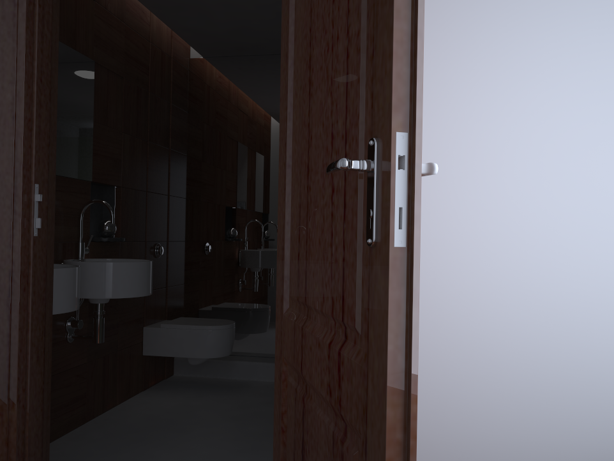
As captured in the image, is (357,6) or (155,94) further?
(155,94)

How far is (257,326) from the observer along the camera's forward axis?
13.4ft

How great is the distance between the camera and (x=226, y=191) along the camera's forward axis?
13.6 feet

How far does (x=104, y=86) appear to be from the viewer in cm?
311

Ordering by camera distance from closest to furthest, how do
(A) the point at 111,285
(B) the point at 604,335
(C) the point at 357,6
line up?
(C) the point at 357,6 < (B) the point at 604,335 < (A) the point at 111,285

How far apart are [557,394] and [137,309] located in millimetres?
2776

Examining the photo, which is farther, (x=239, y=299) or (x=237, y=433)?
(x=239, y=299)

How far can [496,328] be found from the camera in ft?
4.21

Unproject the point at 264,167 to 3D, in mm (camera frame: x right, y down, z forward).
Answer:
(-307, -455, 4104)

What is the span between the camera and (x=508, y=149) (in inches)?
50.6

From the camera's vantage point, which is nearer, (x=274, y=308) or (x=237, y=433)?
(x=237, y=433)

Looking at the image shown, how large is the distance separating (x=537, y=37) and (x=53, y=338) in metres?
2.43

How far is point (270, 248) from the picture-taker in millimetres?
4087

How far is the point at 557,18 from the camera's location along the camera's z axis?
4.17 feet

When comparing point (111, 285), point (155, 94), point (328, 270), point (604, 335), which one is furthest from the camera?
point (155, 94)

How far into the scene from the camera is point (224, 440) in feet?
9.07

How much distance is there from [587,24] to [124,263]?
2.10 metres

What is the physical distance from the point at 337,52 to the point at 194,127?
346cm

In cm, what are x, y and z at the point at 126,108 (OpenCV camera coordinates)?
(-106, -72, 335)

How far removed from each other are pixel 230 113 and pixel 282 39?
9.56 ft

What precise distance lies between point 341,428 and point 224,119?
3552 mm

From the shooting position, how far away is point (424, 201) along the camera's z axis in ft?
4.32

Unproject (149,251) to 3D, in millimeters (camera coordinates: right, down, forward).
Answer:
(-1015, 137, 3646)
